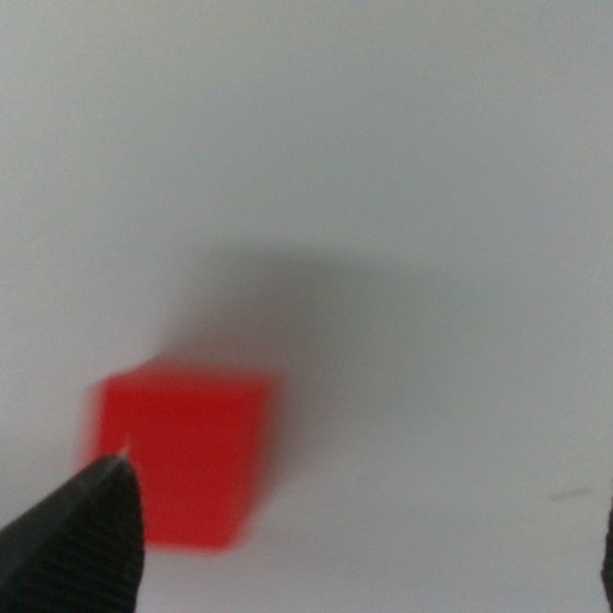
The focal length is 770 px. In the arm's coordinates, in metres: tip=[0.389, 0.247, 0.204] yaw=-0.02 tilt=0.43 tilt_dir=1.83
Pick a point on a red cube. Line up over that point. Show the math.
Red cube: pixel (183, 414)
Going straight down, the gripper lands at: (411, 415)
Offset right in the picture ≈ -0.069 m
Offset up in the picture ≈ 0.004 m
Picture right, in the arm's axes = (cos(yaw), sin(yaw)) = (cos(-0.02), sin(-0.02)) = (1.000, -0.020)
Picture up, in the arm's axes = (-sin(yaw), cos(yaw)) = (0.020, 1.000)
Move = offset right × picture right + offset up × picture up = -0.069 × (1.000, -0.020) + 0.004 × (0.020, 1.000) = (-0.069, 0.005) m
Target = tip + move = (0.389, 0.247) + (-0.069, 0.005) = (0.320, 0.252) m
Length of the move = √((-0.069)² + 0.005²) = 0.069 m
Lined up to begin with (within 0.02 m)? 0.069 ≥ 0.02, so no
